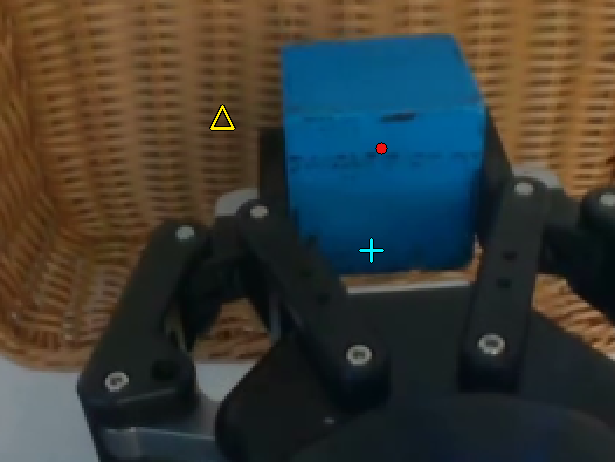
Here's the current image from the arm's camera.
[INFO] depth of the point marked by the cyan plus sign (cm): 21.2
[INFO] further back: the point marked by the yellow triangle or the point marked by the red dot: point marked by the yellow triangle
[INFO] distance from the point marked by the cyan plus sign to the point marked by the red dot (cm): 2.7
